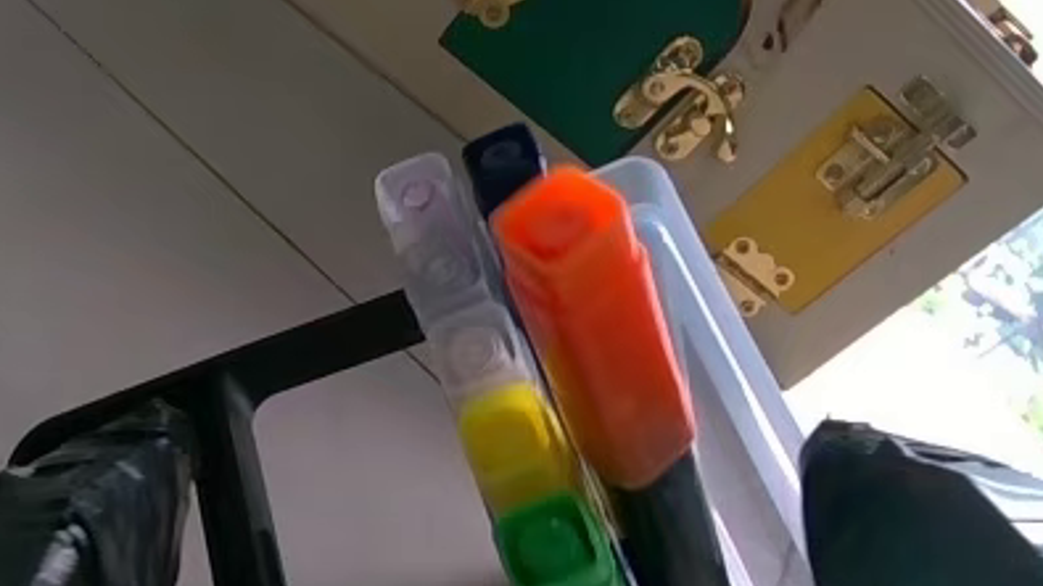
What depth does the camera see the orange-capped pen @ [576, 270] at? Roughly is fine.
~4 in

